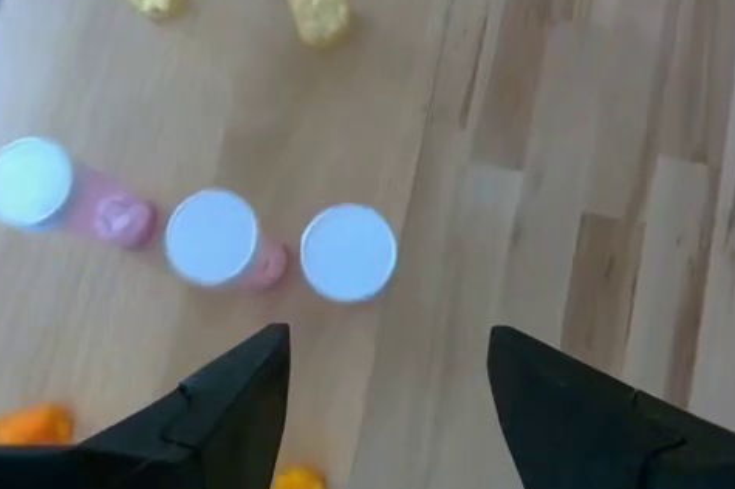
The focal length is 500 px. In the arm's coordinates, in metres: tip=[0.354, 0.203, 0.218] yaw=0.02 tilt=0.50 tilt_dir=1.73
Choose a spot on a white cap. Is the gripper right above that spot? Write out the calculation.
White cap: pixel (347, 237)
Where the gripper would land: (396, 341)
Offset right in the image ≈ -0.014 m
Offset up in the image ≈ 0.033 m
Image right, in the arm's axes = (cos(yaw), sin(yaw)) = (cos(0.02), sin(0.02)) = (1.000, 0.020)
Image up, in the arm's axes = (-sin(yaw), cos(yaw)) = (-0.020, 1.000)
Move = offset right * image right + offset up * image up = -0.014 * (1.000, 0.020) + 0.033 * (-0.020, 1.000) = (-0.015, 0.033) m
New position = tip + move = (0.354, 0.203) + (-0.015, 0.033) = (0.339, 0.236) m
Length of the move = sqrt((-0.015)^2 + 0.033^2) = 0.036 m
Lined up (within 0.02 m)? 0.036 >= 0.02, so no
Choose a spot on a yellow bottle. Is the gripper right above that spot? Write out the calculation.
Yellow bottle: pixel (321, 5)
Where the gripper would land: (396, 341)
Offset right in the image ≈ -0.028 m
Offset up in the image ≈ 0.140 m
Image right, in the arm's axes = (cos(yaw), sin(yaw)) = (cos(0.02), sin(0.02)) = (1.000, 0.020)
Image up, in the arm's axes = (-sin(yaw), cos(yaw)) = (-0.020, 1.000)
Move = offset right * image right + offset up * image up = -0.028 * (1.000, 0.020) + 0.140 * (-0.020, 1.000) = (-0.031, 0.139) m
New position = tip + move = (0.354, 0.203) + (-0.031, 0.139) = (0.323, 0.342) m
Length of the move = sqrt((-0.031)^2 + 0.139^2) = 0.142 m
Lined up (within 0.02 m)? 0.142 >= 0.02, so no
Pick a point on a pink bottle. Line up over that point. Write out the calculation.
Pink bottle: pixel (45, 195)
Where the gripper would land: (396, 341)
Offset right in the image ≈ -0.100 m
Offset up in the image ≈ 0.044 m
Image right, in the arm's axes = (cos(yaw), sin(yaw)) = (cos(0.02), sin(0.02)) = (1.000, 0.020)
Image up, in the arm's axes = (-sin(yaw), cos(yaw)) = (-0.020, 1.000)
Move = offset right * image right + offset up * image up = -0.100 * (1.000, 0.020) + 0.044 * (-0.020, 1.000) = (-0.101, 0.042) m
New position = tip + move = (0.354, 0.203) + (-0.101, 0.042) = (0.253, 0.245) m
Length of the move = sqrt((-0.101)^2 + 0.042^2) = 0.109 m
Lined up before the move (within 0.02 m)? 0.109 >= 0.02, so no
